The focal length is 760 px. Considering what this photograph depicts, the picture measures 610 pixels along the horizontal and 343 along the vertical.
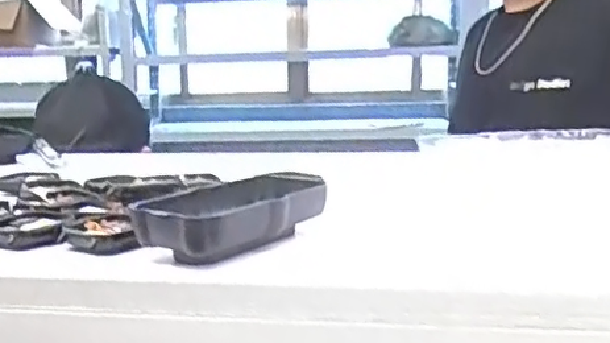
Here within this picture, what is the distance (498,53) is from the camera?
4.166 feet

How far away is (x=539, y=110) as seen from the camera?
1150mm

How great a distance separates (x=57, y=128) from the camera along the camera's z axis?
113.7 centimetres

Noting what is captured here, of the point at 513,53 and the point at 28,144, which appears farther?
the point at 513,53

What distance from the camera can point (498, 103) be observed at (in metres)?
1.23

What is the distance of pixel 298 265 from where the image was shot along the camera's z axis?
0.36 m

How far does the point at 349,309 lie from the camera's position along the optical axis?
33.3 centimetres

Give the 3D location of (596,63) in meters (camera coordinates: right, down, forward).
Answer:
(0.400, -0.147, 1.103)

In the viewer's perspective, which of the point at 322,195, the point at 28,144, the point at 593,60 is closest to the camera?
the point at 322,195

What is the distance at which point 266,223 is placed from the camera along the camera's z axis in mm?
359

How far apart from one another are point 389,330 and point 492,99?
0.97m

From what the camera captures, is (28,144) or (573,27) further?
(573,27)

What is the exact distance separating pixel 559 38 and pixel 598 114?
12.8 centimetres

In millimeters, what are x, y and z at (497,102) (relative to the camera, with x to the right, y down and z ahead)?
(298, -106, 1226)

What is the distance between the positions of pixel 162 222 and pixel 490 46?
1034mm

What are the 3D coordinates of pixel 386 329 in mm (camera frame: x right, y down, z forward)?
(35, 68, 327)

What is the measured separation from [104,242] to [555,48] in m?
0.93

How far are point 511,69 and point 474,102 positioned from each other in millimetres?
92

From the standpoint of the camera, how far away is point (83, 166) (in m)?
0.66

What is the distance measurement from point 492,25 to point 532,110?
198 millimetres

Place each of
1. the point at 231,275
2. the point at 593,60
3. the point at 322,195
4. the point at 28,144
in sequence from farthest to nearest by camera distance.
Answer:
the point at 593,60 → the point at 28,144 → the point at 322,195 → the point at 231,275

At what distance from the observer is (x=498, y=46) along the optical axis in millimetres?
1269

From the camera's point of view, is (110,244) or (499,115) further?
(499,115)
